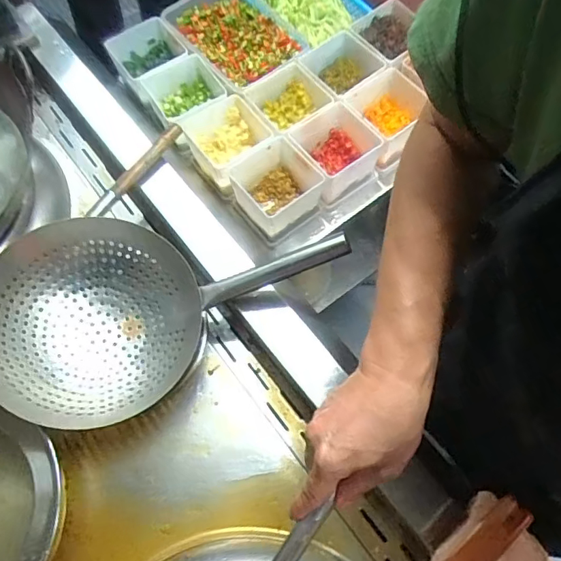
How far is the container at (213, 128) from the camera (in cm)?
85.4
